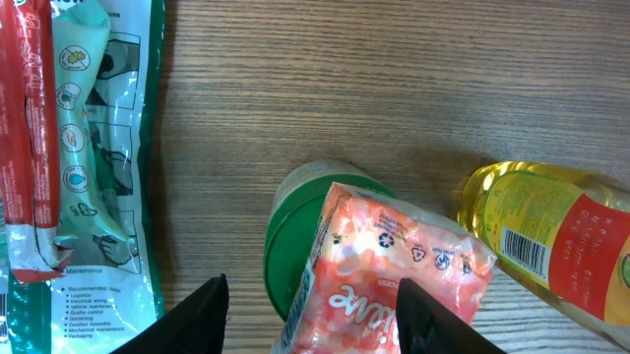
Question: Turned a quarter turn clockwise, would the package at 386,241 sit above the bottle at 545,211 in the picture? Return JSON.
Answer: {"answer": "yes"}

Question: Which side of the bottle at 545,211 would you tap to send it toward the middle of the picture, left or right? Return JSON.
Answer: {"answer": "right"}

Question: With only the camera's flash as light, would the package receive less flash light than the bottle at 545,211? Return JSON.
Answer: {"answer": "no"}

